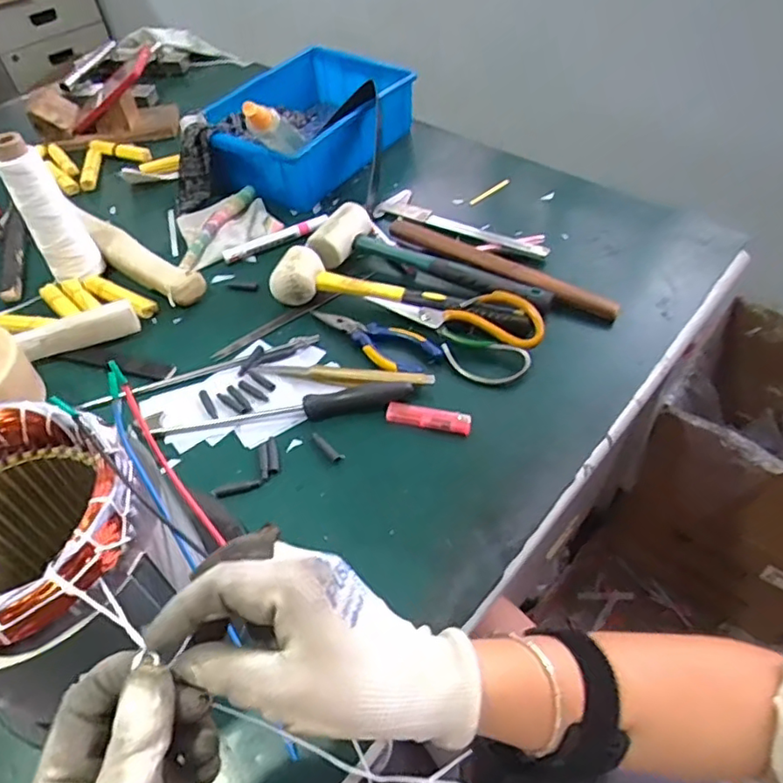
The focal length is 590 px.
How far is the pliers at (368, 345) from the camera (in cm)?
62.3
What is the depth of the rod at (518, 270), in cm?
68.4
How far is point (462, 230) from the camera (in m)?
0.746
